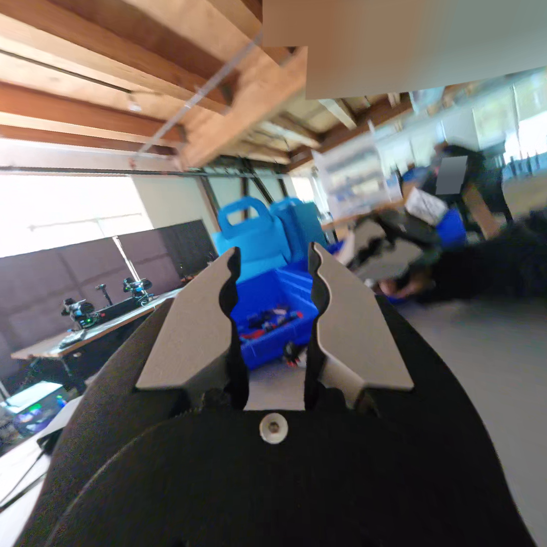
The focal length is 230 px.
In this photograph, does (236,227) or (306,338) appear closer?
(306,338)

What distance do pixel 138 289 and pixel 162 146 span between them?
11.617 feet

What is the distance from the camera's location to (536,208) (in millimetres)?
289

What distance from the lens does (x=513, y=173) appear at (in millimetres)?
4778

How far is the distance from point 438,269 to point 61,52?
3479 mm

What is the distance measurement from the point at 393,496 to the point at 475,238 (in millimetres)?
2180

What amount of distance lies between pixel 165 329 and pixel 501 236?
1.313ft

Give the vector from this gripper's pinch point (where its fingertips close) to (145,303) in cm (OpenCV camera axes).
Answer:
(-132.8, 32.6, 223.3)

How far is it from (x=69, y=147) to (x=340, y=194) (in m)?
4.057

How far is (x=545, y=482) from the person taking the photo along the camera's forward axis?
0.153 metres

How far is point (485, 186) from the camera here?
1.697 m

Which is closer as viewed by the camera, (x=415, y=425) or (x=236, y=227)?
(x=415, y=425)

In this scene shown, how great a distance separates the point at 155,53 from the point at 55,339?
3.443m

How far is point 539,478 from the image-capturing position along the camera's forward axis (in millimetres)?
155

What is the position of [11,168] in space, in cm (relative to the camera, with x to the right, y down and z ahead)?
(-313.7, -125.5, 275.1)

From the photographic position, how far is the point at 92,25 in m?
2.229

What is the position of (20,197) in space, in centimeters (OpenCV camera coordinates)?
(-332.1, -99.5, 301.8)

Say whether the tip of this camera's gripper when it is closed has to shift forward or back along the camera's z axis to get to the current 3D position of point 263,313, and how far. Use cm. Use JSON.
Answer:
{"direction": "forward", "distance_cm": 46.4}

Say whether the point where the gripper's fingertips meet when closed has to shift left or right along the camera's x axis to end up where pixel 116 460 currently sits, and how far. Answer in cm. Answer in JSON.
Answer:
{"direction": "left", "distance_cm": 3.1}

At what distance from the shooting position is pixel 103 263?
136.22 inches

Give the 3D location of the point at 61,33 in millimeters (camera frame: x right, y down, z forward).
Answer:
(-1846, -2092, 2000)

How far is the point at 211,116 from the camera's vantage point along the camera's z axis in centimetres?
417.0

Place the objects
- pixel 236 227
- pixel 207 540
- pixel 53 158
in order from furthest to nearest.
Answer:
pixel 53 158 > pixel 236 227 > pixel 207 540

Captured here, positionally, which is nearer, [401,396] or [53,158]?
[401,396]

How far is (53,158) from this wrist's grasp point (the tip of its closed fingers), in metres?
4.740

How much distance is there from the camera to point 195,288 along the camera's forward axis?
98 mm

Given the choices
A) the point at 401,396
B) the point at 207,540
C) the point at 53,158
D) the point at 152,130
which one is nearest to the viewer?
the point at 207,540
